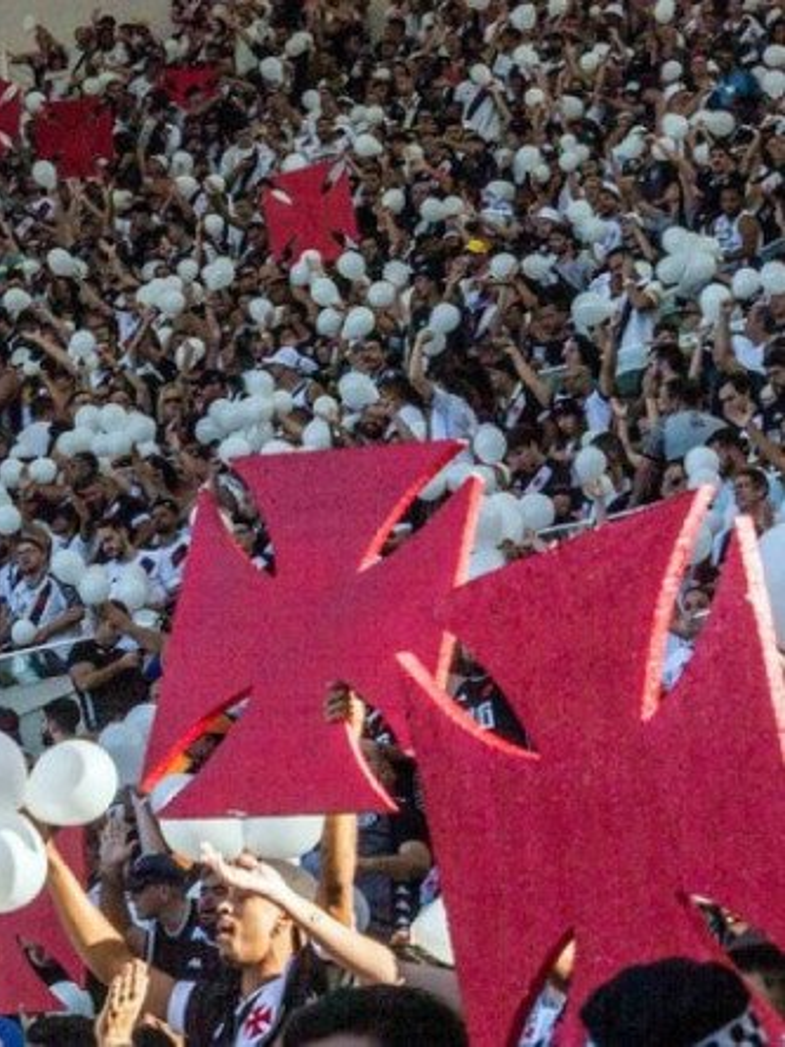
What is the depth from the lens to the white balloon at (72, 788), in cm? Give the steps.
Edge pixels: (24, 784), (121, 784)
Real span parallel to the image plane ~ 17.3 cm
Span in the image = 121 - 24 = 97 px
Focal length ~ 6160 px
Distance = focal length * real span / span in the image = 6160 * 17.3 / 97 = 1098.6 cm
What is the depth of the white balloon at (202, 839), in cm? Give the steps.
Edge pixels: (163, 839), (245, 838)
Real span parallel to the image plane ~ 13.4 cm
Span in the image = sqrt((245 - 163)**2 + (839 - 838)**2) = 82 px
Distance = focal length * real span / span in the image = 6160 * 13.4 / 82 = 1006.6 cm
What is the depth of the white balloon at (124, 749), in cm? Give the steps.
Edge pixels: (106, 726), (138, 781)
Real span parallel to the image plane ~ 15.2 cm
Span in the image = sqrt((138 - 106)**2 + (781 - 726)**2) = 64 px
Distance = focal length * real span / span in the image = 6160 * 15.2 / 64 = 1463.0 cm
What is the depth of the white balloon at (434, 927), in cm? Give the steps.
Edge pixels: (439, 897), (450, 965)
Real span parallel to the image plane ~ 10.7 cm
Span in the image = sqrt((450 - 439)**2 + (965 - 897)**2) = 69 px
Distance = focal length * real span / span in the image = 6160 * 10.7 / 69 = 955.2 cm
